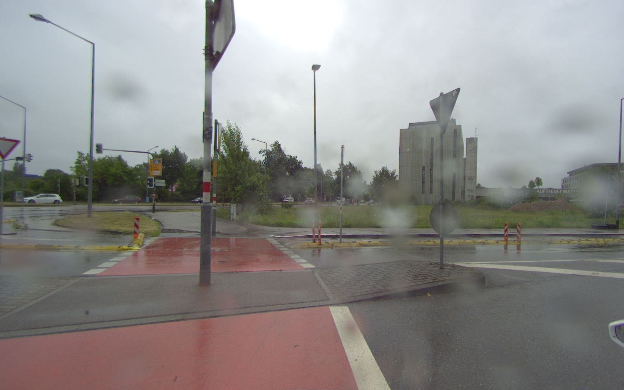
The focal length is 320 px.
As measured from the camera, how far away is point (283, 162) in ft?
169

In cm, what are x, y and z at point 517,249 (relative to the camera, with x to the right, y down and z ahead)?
(787, 194, 1240)

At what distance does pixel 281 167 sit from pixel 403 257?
43929mm

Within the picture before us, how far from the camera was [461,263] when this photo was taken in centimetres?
718

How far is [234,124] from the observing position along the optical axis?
21.8 metres

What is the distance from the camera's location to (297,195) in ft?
168

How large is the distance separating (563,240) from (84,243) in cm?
1687

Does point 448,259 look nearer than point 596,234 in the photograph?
Yes

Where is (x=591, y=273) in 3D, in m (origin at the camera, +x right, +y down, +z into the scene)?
(5.61, 1.48, 6.48)

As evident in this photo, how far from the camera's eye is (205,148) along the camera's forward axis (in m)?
4.81

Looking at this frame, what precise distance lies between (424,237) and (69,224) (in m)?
14.3

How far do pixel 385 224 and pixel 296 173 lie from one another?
37494 millimetres

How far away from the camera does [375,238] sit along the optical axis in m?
11.4

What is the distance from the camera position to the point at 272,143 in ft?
171

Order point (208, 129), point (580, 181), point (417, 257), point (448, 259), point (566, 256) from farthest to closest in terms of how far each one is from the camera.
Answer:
point (580, 181)
point (566, 256)
point (448, 259)
point (417, 257)
point (208, 129)

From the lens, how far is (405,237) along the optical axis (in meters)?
12.8

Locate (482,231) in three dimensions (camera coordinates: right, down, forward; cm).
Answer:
(818, 161, 1558)

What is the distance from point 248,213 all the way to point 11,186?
53.9 m

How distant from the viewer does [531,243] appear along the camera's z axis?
482 inches

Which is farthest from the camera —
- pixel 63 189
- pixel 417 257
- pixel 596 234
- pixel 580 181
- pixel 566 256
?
pixel 63 189

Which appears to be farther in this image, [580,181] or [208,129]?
[580,181]

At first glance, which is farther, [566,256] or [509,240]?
[509,240]

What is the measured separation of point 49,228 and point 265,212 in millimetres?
11350
